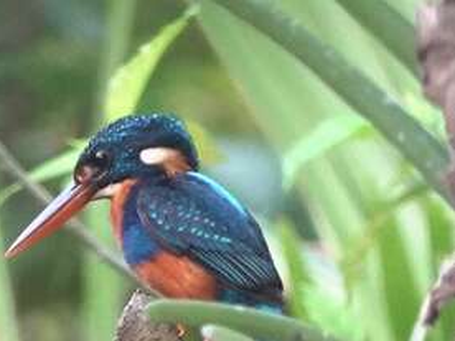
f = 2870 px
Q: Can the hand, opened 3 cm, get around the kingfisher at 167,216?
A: no
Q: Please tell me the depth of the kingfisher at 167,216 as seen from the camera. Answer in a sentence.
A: In camera coordinates, the kingfisher at 167,216 has a depth of 106.7 cm.
